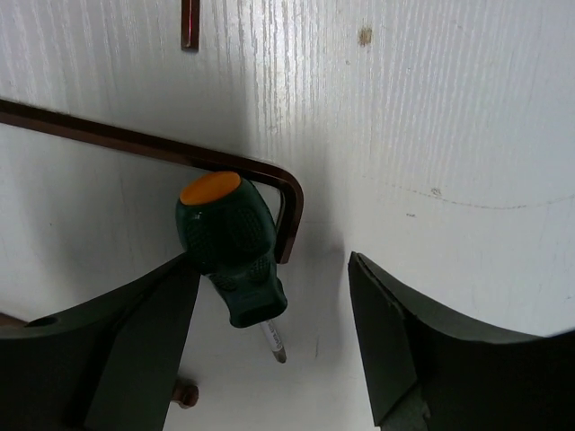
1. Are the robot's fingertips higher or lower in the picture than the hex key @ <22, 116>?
Lower.
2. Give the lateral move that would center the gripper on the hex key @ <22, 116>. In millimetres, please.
85 millimetres to the left.
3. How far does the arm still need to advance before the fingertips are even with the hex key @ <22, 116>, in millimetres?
~22 millimetres.
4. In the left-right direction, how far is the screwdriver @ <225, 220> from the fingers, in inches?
0.6 inches to the left.
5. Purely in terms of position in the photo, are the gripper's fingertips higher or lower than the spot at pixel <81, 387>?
Higher.
